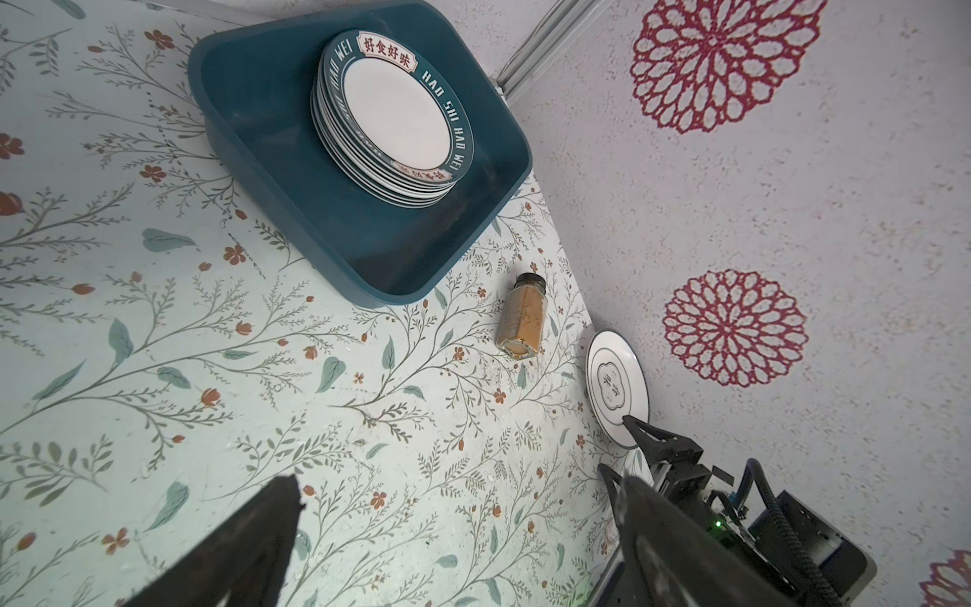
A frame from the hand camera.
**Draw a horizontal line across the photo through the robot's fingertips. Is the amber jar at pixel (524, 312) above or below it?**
The amber jar at pixel (524, 312) appears above the robot's fingertips in the photo.

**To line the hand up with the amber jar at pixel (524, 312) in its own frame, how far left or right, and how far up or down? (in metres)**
It's 0.090 metres to the right and 0.119 metres down.

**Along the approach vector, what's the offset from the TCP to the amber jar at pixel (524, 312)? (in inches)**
Around 12.5 inches forward.

